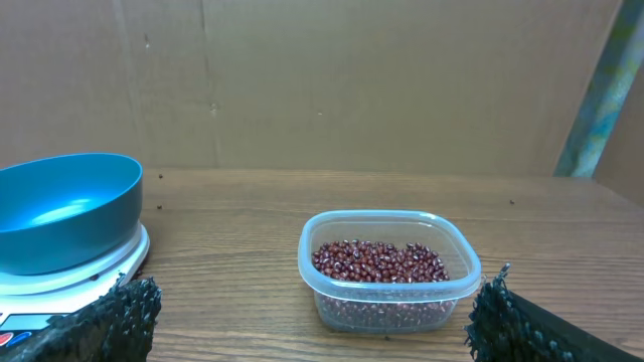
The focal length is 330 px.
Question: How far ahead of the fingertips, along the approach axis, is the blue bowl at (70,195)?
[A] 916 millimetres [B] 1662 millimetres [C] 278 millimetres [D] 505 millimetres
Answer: C

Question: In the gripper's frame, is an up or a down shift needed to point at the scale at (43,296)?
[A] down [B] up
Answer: A

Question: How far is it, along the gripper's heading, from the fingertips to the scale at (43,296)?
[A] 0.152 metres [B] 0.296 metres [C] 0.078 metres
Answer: A

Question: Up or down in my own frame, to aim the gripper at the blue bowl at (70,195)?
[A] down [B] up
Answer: A

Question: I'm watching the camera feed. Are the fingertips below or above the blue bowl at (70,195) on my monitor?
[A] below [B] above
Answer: A

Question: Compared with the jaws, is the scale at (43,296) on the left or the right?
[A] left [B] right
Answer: A

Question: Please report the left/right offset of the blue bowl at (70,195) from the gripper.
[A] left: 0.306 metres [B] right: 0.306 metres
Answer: A

